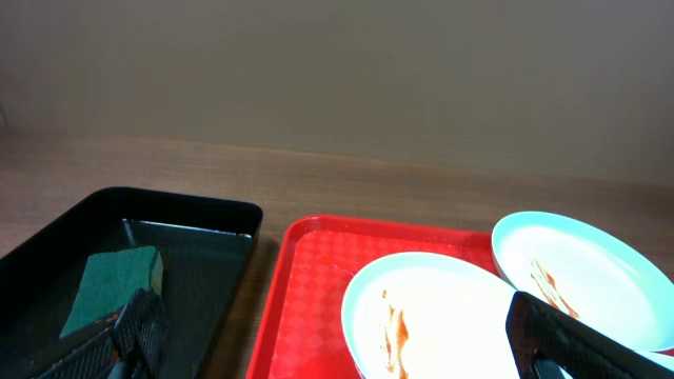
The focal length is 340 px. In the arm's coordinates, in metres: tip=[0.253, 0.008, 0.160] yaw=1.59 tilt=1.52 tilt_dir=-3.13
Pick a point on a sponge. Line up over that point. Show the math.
Sponge: pixel (116, 284)
Going straight down, the gripper lands: below the picture
Gap right in the picture ≈ -0.161 m
Gap up in the picture ≈ 0.132 m
Picture right, in the arm's axes = (cos(yaw), sin(yaw)) = (cos(1.59), sin(1.59)) = (-0.019, 1.000)
Picture up, in the arm's axes = (-sin(yaw), cos(yaw)) = (-1.000, -0.019)
Move = gap right · picture right + gap up · picture up = -0.161 · (-0.019, 1.000) + 0.132 · (-1.000, -0.019) = (-0.129, -0.164) m
Target = tip + move = (0.253, 0.008) + (-0.129, -0.164) = (0.124, -0.156) m
Length of the move = √((-0.129)² + (-0.164)²) = 0.209 m
Lined up before moving (within 0.02 m)? 0.209 ≥ 0.02, so no
